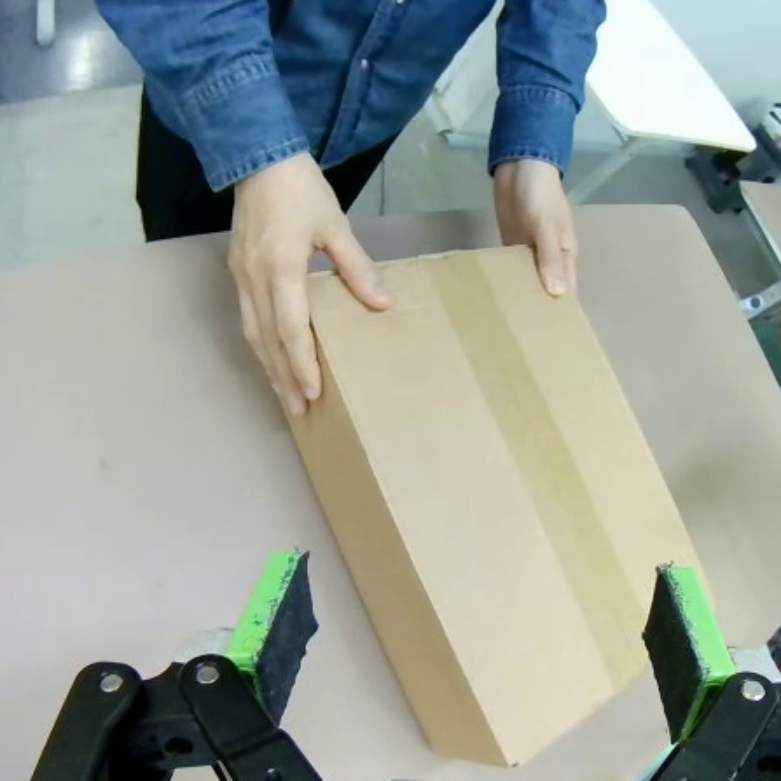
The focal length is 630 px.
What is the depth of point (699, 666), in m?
0.10
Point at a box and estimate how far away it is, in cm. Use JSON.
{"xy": [504, 518], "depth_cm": 42.0}
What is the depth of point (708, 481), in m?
0.71
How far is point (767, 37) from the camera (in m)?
1.99
